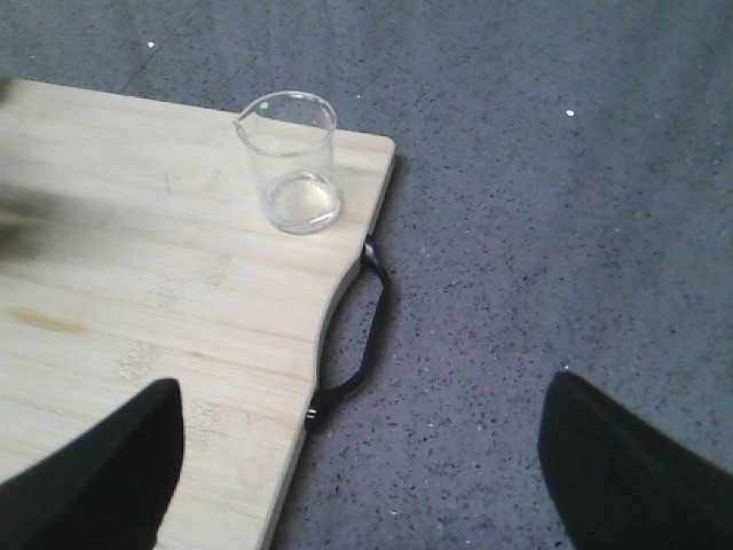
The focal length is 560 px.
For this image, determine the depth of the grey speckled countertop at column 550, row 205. 34.6cm
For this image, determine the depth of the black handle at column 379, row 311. 28.4cm
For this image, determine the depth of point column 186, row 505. 22.1cm
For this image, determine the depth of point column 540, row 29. 47.6cm
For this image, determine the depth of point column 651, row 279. 31.1cm
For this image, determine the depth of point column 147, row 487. 9.7cm
